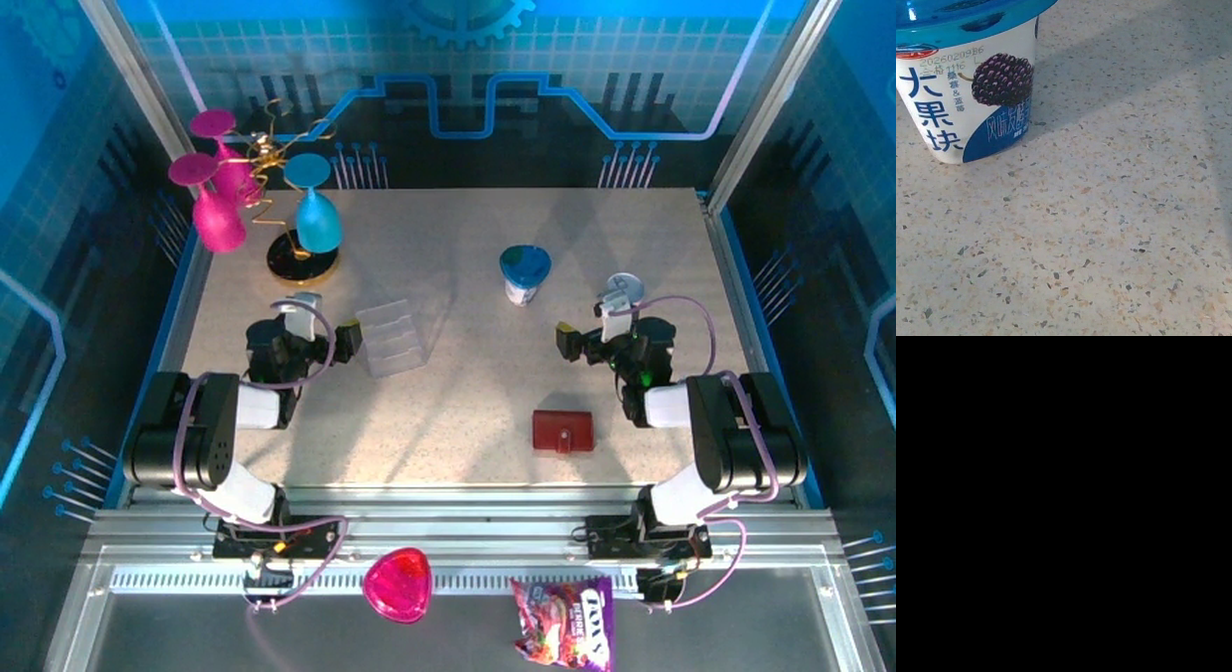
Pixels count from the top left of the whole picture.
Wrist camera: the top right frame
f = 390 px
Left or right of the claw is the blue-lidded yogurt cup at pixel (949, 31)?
Left
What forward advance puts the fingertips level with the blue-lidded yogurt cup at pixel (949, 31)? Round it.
9 cm
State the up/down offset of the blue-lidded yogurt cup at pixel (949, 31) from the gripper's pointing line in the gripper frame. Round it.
4 cm up
